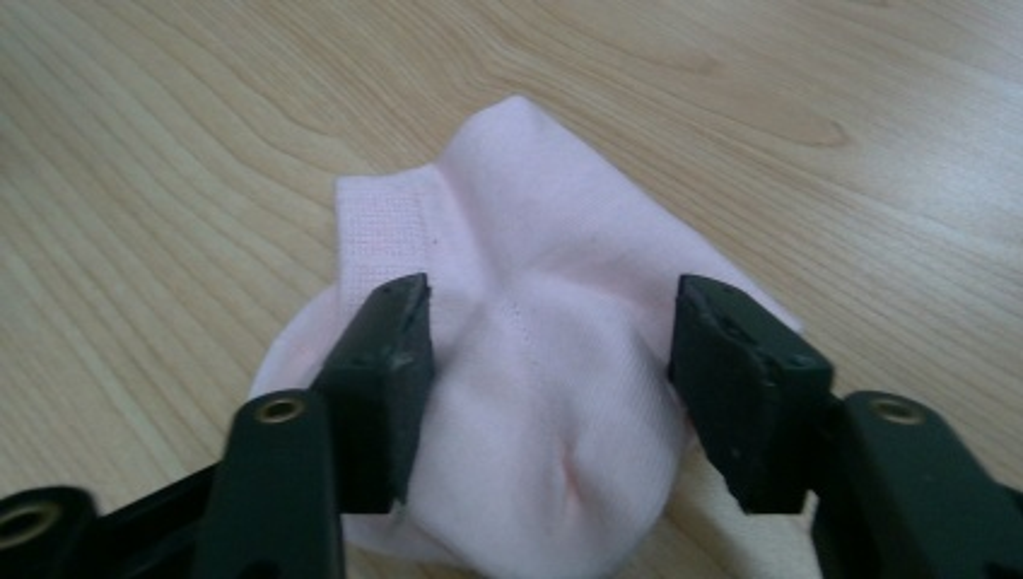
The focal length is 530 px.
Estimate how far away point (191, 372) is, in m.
0.11
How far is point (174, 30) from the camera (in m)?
0.17
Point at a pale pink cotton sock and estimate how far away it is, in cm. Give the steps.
Position in the image: (551, 254)
Endpoints: (351, 538), (628, 182)
Size in pixels = sqrt((628 - 351)^2 + (538 - 182)^2) = 451 px
Physical size ≈ 8.0 cm
Distance = focal length * physical size / size in pixels = 530 * 8.0 / 451 = 9.4 cm
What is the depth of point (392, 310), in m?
0.08
